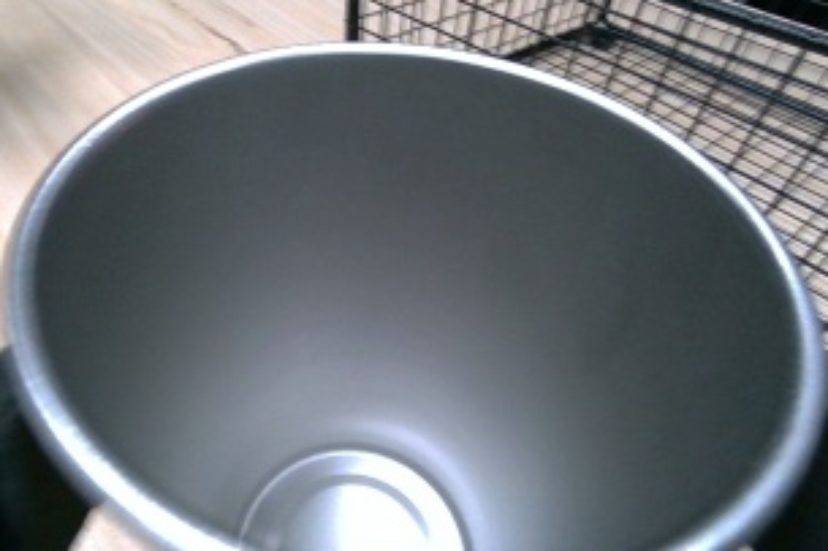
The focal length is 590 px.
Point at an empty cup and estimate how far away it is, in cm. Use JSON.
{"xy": [408, 308], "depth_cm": 11.2}
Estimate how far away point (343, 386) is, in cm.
12.2
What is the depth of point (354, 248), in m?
0.11
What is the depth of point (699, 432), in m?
0.07
